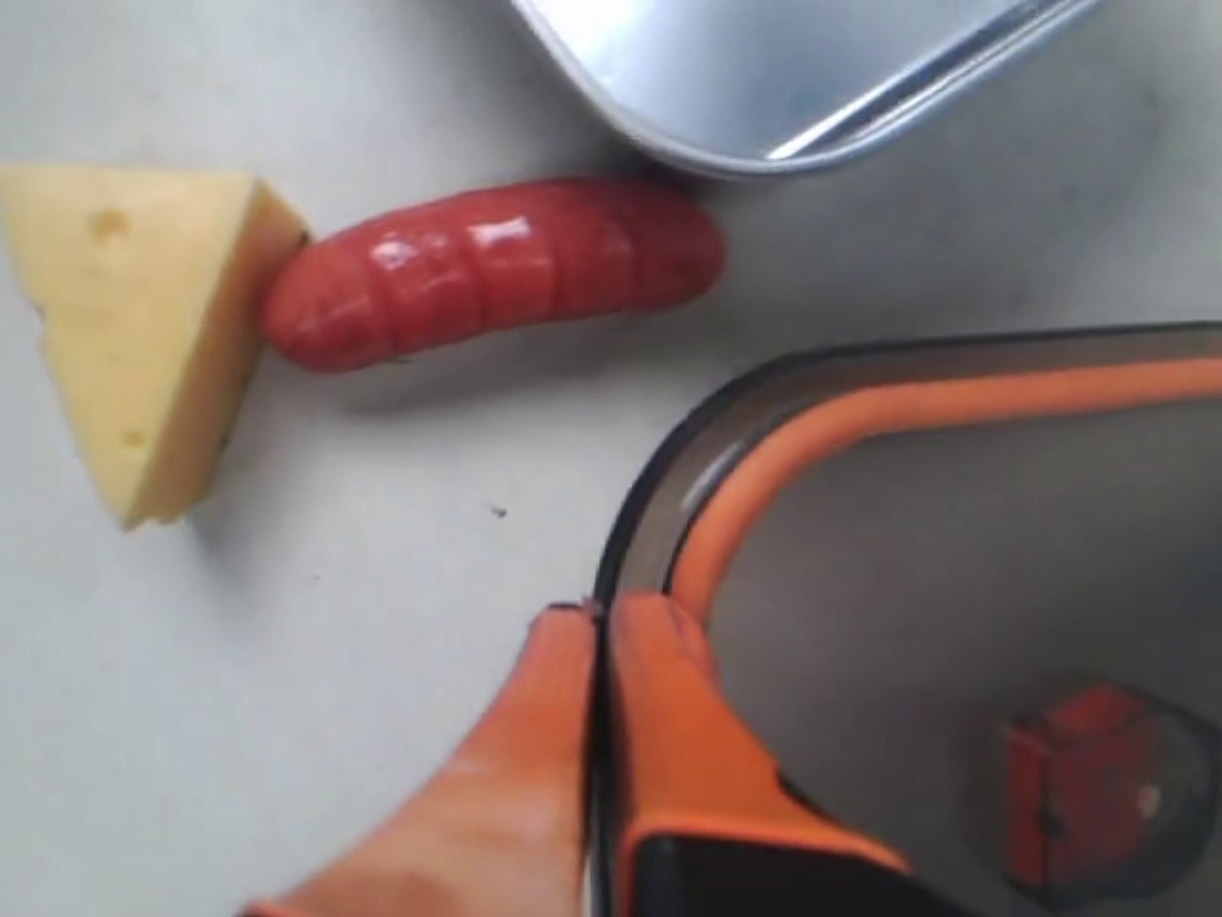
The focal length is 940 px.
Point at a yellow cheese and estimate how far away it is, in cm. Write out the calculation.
Pixel: (142, 266)
Endpoints: (139, 523), (152, 173)
Size in the image = sqrt((152 - 139)**2 + (523 - 173)**2) = 350 px
True size ~ 6.5 cm
Depth = focal length * true size / size in the image = 940 * 6.5 / 350 = 17.5 cm
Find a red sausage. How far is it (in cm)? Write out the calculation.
Pixel: (478, 262)
Endpoints: (262, 310), (711, 221)
Size in the image = sqrt((711 - 262)**2 + (310 - 221)**2) = 458 px
True size ~ 9.2 cm
Depth = focal length * true size / size in the image = 940 * 9.2 / 458 = 18.9 cm
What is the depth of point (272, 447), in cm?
20.6
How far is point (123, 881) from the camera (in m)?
0.201
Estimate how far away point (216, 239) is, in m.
0.177
